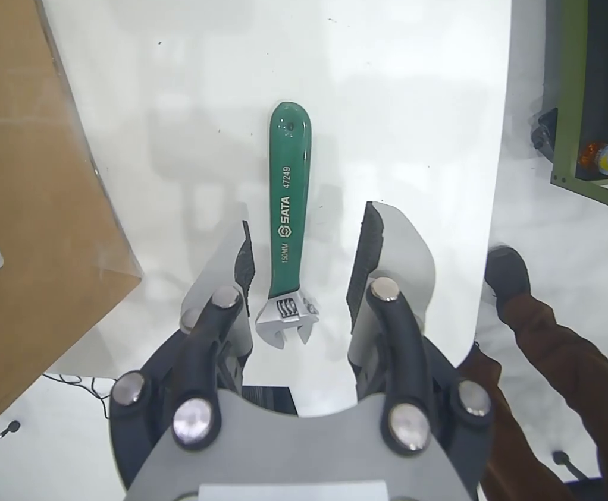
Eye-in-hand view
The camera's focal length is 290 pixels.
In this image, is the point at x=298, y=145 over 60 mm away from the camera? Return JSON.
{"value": true}
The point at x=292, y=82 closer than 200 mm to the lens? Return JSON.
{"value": true}
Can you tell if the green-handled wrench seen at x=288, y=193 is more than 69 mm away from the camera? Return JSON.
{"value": true}
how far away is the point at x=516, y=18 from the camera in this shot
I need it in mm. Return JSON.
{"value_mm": 555}
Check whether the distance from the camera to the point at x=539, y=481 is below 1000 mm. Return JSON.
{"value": true}
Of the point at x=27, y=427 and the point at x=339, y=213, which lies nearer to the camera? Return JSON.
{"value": "point at x=339, y=213"}
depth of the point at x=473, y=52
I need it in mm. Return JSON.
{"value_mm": 117}
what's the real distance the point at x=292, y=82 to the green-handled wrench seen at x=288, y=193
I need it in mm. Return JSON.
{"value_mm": 55}
